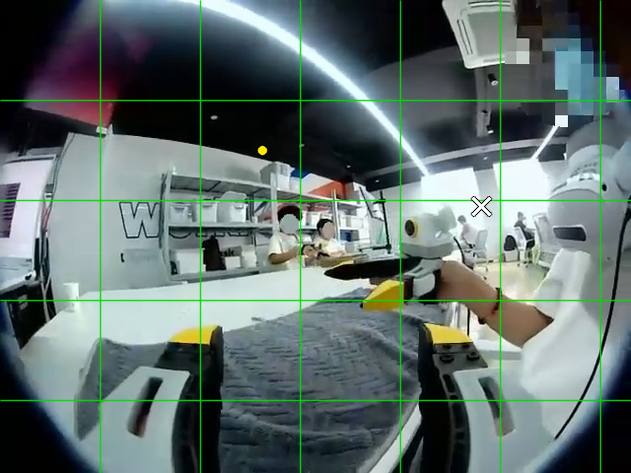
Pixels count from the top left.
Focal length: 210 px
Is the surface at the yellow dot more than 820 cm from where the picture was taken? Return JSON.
{"value": false}
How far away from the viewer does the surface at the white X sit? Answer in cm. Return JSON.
{"value_cm": 441}
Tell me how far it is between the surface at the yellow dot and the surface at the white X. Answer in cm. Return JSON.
{"value_cm": 560}
